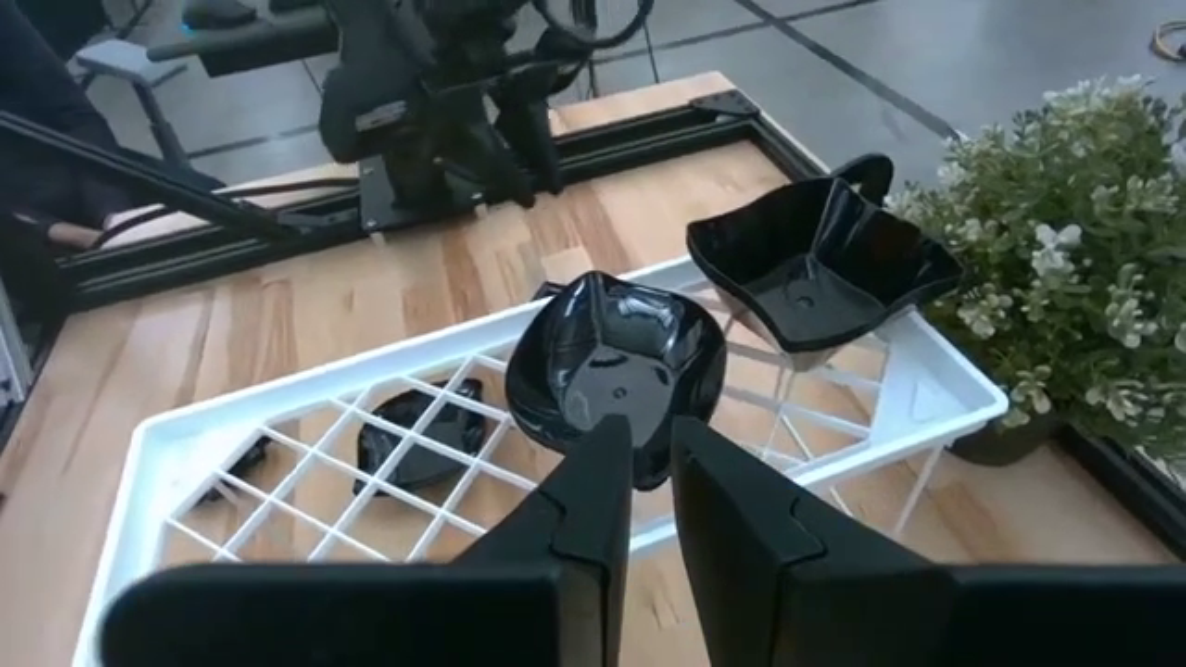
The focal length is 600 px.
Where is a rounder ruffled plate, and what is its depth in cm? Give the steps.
Position in the image: (612, 362)
Edge pixels: (528, 331), (710, 416)
Span in pixels = √((710 - 528)² + (416 - 331)²) = 201 px
Actual span ≈ 8.2 cm
Distance = focal length · actual span / span in pixels = 600 · 8.2 / 201 = 24.5 cm
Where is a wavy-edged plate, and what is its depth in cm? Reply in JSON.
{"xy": [821, 260], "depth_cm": 28.2}
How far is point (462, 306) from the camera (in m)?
0.53
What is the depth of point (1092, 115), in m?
0.26
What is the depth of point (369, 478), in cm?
24.7
